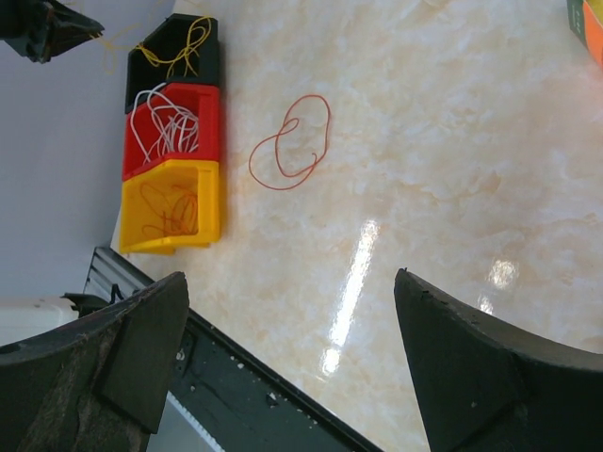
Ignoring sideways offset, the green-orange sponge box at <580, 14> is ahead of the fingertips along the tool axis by 21 centimeters.
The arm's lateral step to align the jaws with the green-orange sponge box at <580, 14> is 21 centimeters to the right.
